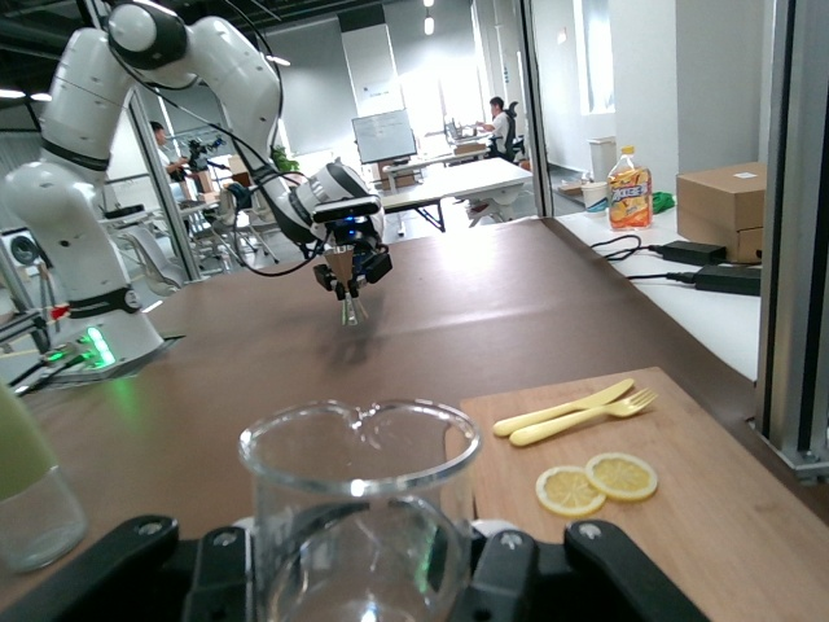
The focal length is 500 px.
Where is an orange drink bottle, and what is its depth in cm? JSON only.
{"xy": [628, 178], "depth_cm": 120.4}
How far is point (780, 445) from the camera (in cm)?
43.5
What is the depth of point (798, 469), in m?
0.410
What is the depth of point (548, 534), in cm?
38.6
